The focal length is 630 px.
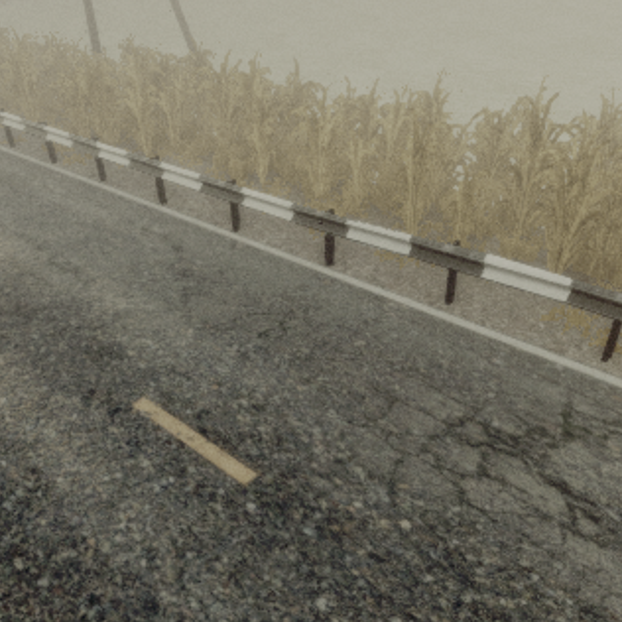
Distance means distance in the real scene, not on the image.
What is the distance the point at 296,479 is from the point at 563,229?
17.1ft

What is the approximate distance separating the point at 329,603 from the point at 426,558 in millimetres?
884

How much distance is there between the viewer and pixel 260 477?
5721mm

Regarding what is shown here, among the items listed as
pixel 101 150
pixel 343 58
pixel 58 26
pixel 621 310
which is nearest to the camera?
pixel 621 310

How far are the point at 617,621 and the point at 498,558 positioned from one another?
2.89ft

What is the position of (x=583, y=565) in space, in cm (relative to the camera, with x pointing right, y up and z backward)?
(211, -201, -491)

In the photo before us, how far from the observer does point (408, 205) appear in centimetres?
1004

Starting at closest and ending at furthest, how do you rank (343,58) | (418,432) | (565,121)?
(418,432), (565,121), (343,58)

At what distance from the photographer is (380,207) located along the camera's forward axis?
11243 mm

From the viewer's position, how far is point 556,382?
6951 mm

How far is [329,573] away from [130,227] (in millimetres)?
7511

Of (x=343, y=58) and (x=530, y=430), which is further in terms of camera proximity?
(x=343, y=58)

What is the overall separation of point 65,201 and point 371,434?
826cm

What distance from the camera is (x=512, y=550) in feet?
16.5

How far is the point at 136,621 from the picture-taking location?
4517 millimetres

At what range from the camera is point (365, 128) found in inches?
525

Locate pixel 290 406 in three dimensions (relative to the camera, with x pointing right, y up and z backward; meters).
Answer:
(-0.23, -1.03, -6.58)

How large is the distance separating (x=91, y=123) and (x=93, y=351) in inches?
354

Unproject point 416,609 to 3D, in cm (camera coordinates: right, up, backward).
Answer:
(78, -225, -458)

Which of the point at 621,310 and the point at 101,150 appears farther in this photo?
the point at 101,150

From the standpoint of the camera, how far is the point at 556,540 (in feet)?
16.8

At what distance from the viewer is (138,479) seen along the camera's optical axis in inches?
226

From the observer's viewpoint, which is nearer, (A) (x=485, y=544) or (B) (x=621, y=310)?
(A) (x=485, y=544)
